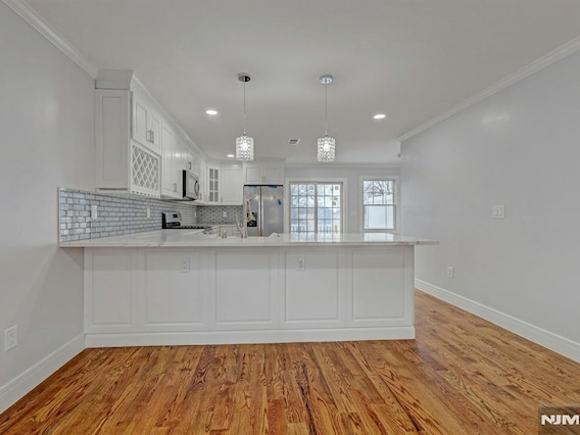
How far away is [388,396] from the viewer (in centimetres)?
182

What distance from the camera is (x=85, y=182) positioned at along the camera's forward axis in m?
2.39

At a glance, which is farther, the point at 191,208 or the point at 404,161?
the point at 191,208

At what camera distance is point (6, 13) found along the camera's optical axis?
5.30ft

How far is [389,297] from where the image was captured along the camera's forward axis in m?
2.71

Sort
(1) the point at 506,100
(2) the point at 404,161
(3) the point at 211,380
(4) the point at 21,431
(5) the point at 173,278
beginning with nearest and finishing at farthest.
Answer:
1. (4) the point at 21,431
2. (3) the point at 211,380
3. (5) the point at 173,278
4. (1) the point at 506,100
5. (2) the point at 404,161

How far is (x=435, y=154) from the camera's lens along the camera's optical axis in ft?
13.4

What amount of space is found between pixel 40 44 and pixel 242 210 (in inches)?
190

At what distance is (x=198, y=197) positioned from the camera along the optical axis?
202 inches

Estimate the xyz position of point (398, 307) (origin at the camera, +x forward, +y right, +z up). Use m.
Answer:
(2.71, 0.98, -0.82)

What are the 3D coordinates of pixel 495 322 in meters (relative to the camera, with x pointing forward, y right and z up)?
(3.09, 2.08, -1.06)

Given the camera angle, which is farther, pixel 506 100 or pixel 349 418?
pixel 506 100

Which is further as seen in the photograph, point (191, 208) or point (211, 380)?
point (191, 208)

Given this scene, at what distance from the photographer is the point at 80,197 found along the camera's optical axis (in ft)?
7.70

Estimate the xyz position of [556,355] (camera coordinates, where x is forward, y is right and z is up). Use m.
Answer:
(2.42, 2.09, -1.09)

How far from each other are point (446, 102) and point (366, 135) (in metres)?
1.43

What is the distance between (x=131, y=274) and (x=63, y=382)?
2.75 feet

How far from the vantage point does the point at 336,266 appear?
2653mm

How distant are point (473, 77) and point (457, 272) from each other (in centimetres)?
216

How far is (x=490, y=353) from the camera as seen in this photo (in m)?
2.44

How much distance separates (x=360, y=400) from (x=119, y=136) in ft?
9.09

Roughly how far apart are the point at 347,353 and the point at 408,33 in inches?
96.1

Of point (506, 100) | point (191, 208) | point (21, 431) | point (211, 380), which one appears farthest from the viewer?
point (191, 208)
